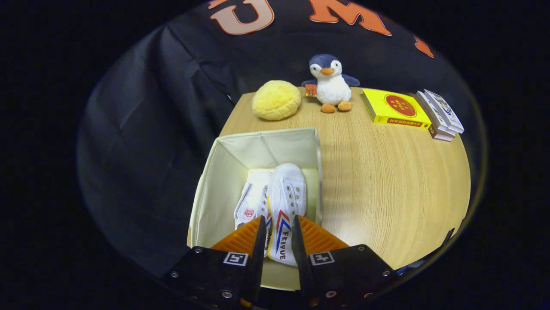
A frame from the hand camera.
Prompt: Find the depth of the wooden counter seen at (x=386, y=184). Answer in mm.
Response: About 274 mm.

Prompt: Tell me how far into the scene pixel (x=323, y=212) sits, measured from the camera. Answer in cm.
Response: About 28.9 cm.

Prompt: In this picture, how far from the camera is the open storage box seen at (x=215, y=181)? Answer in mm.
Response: About 244 mm.

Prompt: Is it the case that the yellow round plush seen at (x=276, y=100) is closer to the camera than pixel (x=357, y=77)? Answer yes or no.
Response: Yes.

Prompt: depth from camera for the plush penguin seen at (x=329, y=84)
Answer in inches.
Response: About 13.8 in.

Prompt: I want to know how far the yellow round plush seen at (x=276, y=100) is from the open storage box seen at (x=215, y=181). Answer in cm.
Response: About 30.0 cm.

